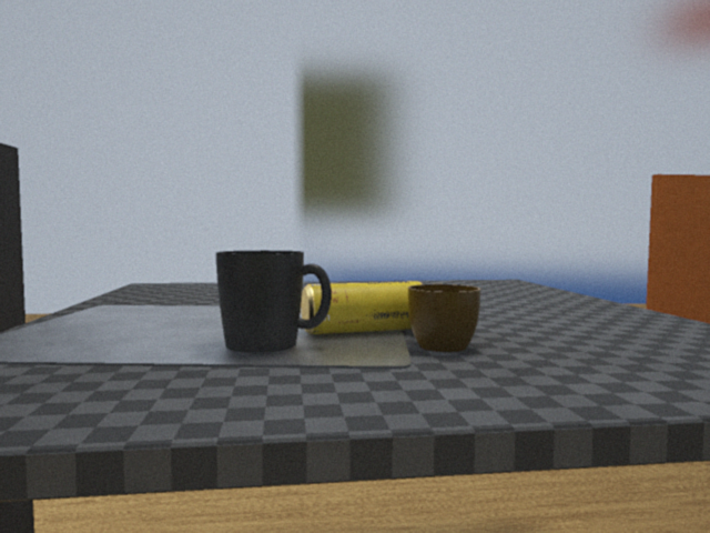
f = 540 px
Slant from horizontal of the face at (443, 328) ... 78°
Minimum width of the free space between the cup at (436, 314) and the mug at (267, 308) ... 7.4 cm
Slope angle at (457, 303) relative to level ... 88°
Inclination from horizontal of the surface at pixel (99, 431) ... 0°
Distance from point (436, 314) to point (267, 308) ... 15.3 cm
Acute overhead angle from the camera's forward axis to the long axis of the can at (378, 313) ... 74°
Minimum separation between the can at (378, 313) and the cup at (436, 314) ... 2.4 cm
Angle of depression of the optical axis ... 4°
